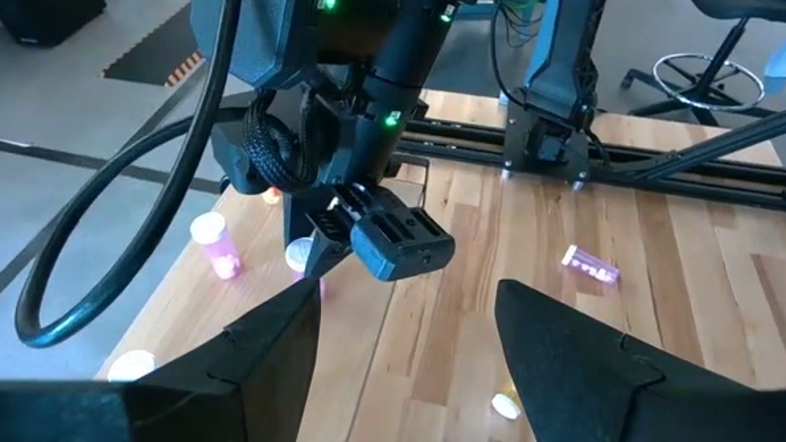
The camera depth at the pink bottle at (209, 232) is 0.331 meters.
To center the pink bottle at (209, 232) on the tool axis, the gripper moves 0.142 meters left and 0.063 meters down.
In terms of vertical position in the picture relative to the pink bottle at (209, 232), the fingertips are further down.
